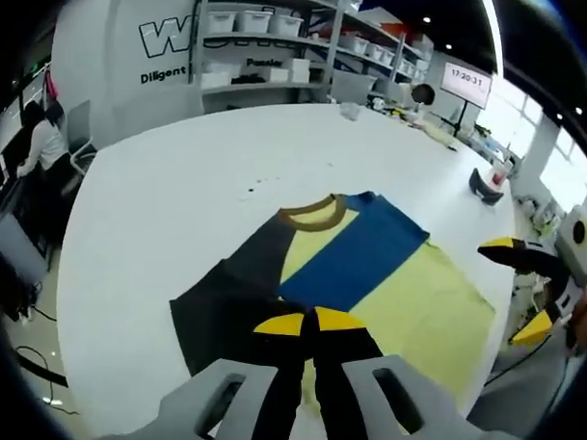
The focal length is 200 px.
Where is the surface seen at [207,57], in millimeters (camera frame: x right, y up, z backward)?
(-994, 1830, -1606)

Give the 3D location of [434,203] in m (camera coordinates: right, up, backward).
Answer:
(0.380, 0.044, -0.458)

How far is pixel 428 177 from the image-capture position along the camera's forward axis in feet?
1.85

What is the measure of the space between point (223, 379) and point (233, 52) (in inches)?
107.84

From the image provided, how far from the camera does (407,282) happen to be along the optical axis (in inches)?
11.14

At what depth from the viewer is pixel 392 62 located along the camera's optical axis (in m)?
2.37

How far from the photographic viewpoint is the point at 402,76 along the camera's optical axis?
9.185 ft

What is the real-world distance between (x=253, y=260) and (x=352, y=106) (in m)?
1.06

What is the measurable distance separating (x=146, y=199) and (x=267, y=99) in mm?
2519

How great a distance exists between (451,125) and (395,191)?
6.261 feet

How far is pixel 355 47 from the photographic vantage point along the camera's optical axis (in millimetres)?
1928

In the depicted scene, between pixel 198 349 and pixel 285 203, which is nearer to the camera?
pixel 198 349

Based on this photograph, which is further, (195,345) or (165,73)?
(165,73)

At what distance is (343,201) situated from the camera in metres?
0.40

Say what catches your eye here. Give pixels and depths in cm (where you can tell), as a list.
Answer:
- T-shirt (350, 268): 29.3 cm
- white bench (181, 200): 36.2 cm
- shelving (268, 37)
- dark grey sleeve (229, 311): 22.0 cm

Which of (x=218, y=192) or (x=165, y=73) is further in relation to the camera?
(x=165, y=73)

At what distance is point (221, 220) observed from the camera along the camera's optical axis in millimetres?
338

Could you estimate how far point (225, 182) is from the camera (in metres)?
0.41
